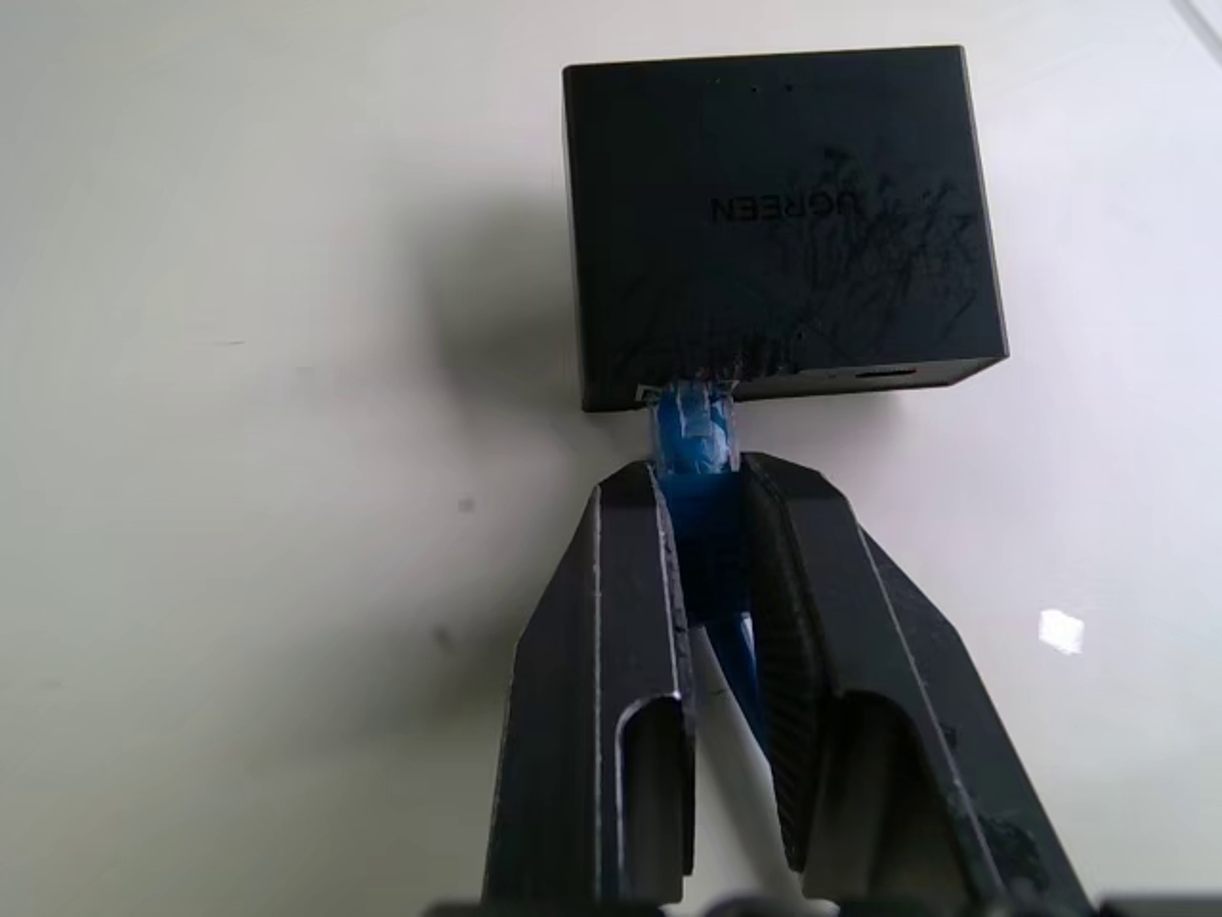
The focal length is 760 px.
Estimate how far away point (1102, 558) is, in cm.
11.0
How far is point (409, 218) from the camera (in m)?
0.116
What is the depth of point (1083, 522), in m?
0.111
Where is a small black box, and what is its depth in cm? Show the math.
Position in the image: (783, 220)
Edges: (573, 239), (986, 213)
Size in pixels = √((986 − 573)² + (239 − 213)²) = 414 px
Physical size ≈ 5.3 cm
Depth = focal length × physical size ÷ size in pixels = 760 × 5.3 ÷ 414 = 9.7 cm
